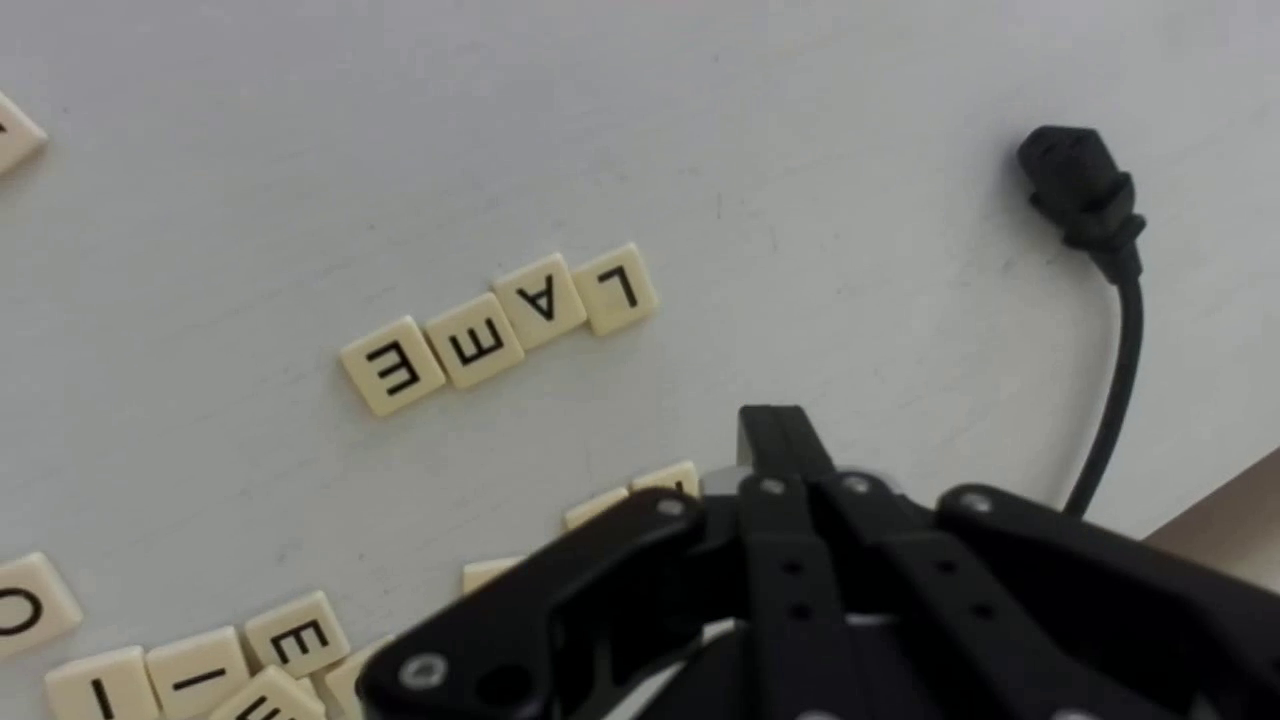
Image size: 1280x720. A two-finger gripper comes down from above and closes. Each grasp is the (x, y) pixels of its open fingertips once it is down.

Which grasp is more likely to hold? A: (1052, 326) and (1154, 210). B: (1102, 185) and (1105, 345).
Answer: A

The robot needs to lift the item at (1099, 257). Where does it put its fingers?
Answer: [[1074, 316], [1146, 279]]

